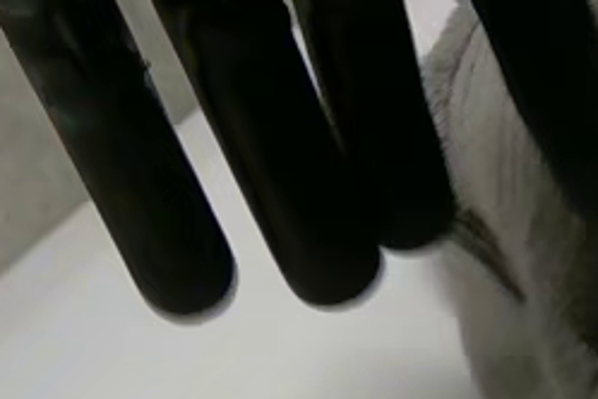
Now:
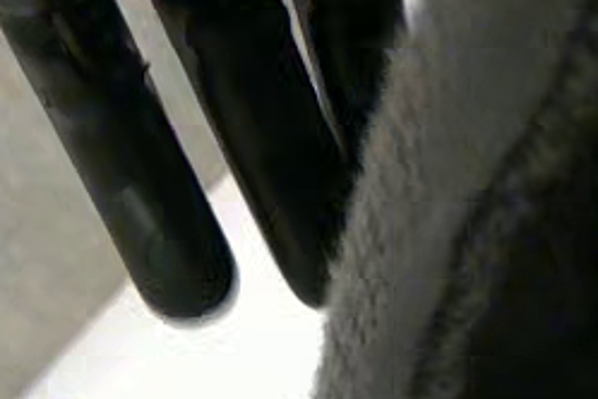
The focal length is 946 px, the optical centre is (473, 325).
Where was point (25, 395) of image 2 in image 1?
out of view
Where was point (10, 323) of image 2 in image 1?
out of view
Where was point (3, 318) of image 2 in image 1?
out of view
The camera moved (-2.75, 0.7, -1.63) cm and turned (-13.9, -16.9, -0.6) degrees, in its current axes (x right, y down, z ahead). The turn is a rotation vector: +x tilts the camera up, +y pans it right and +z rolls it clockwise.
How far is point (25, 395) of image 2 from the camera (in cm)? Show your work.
Same point in image 1: out of view, so can't triangulate
Estimated depth ≈ 63.8 cm
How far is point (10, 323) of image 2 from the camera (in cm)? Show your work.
Same point in image 1: out of view, so can't triangulate
Estimated depth ≈ 62.4 cm
